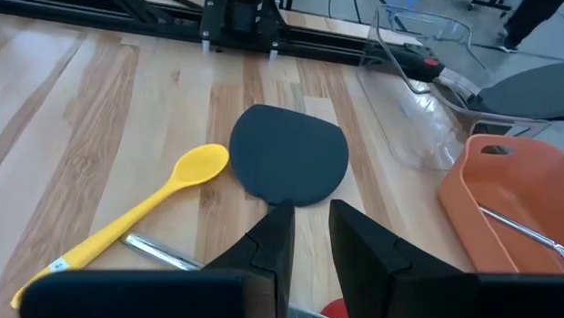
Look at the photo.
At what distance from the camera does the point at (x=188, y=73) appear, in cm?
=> It's roughly 41.6cm from the lens.
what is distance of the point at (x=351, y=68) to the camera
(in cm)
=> It's about 52.1cm away.
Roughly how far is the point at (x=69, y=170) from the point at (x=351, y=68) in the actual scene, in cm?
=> Somewhere around 43.7cm.
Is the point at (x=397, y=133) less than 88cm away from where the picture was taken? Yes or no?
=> yes
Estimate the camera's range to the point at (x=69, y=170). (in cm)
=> About 28.0cm from the camera.
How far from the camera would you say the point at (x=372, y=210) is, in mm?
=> The camera is 326mm from the point at (x=372, y=210).
